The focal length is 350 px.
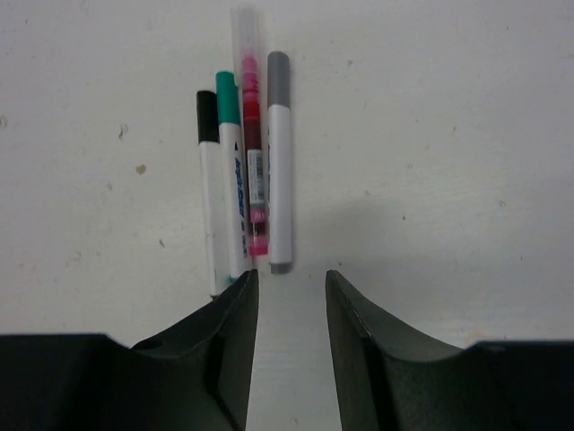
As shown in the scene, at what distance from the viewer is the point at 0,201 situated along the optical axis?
22.9 cm

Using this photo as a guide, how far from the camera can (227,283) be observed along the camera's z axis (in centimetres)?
19.7

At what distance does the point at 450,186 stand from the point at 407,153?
0.03 metres

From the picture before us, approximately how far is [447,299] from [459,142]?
0.271ft

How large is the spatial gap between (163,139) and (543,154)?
0.21 metres

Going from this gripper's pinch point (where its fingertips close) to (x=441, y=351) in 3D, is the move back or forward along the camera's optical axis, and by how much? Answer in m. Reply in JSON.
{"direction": "back", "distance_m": 0.081}

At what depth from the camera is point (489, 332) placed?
0.18m

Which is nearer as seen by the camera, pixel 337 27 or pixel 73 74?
pixel 337 27

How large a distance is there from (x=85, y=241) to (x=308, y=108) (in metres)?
0.16

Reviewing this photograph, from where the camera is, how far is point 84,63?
8.68 inches

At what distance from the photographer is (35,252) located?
22.4 centimetres

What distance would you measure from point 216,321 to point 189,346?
1.9 centimetres

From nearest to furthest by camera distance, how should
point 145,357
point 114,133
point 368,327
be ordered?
1. point 145,357
2. point 368,327
3. point 114,133

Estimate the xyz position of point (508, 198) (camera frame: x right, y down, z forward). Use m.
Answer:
(0.111, -0.011, 0.180)

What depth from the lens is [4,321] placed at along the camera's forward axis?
0.23m

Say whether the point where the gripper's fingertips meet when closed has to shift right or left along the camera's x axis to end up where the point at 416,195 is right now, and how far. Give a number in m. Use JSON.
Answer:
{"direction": "right", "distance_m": 0.067}

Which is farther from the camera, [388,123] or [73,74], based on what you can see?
[73,74]

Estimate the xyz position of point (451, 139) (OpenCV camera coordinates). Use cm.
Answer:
(8.3, -4.3, 18.5)

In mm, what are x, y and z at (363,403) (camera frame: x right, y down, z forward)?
(13, 35, 67)

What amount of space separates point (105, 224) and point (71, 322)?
6.6 cm

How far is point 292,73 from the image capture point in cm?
19.9

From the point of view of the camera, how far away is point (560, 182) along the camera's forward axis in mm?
176

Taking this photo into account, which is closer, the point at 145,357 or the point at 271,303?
the point at 145,357

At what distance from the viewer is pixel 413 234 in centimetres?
18.7

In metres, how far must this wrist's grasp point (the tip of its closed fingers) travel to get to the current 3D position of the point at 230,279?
0.06

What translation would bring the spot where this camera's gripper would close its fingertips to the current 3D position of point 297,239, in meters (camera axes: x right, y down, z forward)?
(0.003, -0.008, 0.048)

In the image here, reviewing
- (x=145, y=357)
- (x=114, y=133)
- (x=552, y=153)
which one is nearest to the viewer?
(x=145, y=357)
